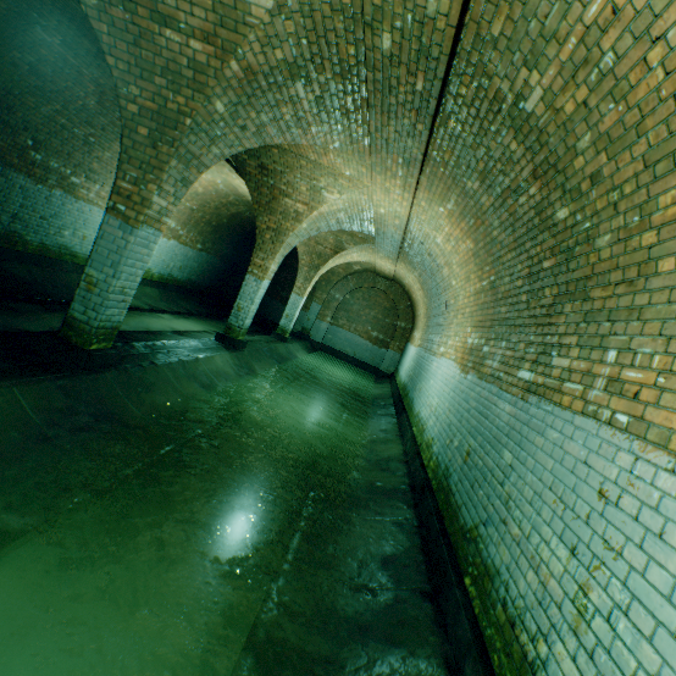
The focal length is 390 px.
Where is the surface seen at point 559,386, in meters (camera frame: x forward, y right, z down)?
(2.97, 1.72, 0.37)

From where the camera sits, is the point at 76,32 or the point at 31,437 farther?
the point at 76,32

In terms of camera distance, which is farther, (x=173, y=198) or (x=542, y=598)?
(x=173, y=198)

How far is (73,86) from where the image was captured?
773 cm

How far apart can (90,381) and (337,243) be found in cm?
997

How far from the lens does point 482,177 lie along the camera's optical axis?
4.65 m

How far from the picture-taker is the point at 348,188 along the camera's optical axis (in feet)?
26.1

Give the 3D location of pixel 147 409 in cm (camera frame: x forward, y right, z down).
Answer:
(516, -245, 92)

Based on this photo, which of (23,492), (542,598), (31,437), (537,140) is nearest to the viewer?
(542,598)

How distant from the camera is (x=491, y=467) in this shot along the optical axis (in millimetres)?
3638

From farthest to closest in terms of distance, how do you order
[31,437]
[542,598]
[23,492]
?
1. [31,437]
2. [23,492]
3. [542,598]

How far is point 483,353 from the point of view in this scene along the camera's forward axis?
17.4 ft

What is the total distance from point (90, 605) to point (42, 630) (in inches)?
11.0

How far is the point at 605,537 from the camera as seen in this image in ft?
6.40

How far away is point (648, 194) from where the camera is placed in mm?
2265

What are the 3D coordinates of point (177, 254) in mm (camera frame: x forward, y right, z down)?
(14931, -6015, -3157)

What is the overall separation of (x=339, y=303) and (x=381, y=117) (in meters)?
14.9

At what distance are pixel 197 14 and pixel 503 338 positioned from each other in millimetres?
4657

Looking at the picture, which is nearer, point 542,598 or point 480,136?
point 542,598

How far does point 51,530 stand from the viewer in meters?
3.02

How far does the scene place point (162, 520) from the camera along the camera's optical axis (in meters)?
3.60

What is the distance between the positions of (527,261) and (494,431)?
73.8 inches

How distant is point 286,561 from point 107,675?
1.52 meters
